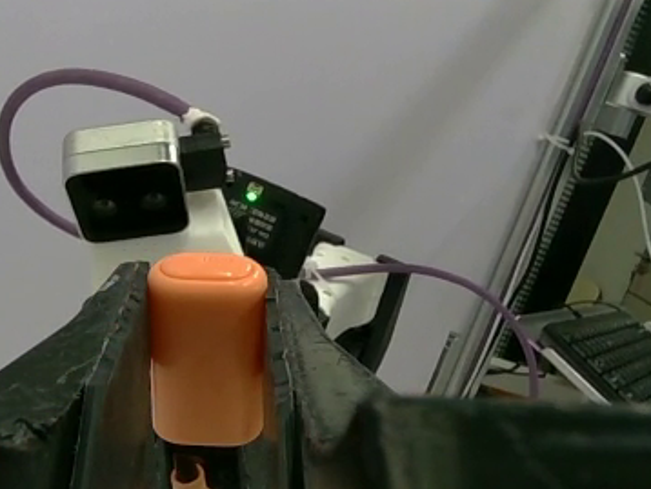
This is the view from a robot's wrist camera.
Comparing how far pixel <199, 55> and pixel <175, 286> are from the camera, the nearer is pixel <175, 286>.
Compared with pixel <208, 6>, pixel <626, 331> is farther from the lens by 17 cm.
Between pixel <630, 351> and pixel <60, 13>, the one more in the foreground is pixel <60, 13>.
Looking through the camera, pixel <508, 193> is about 80 cm away.
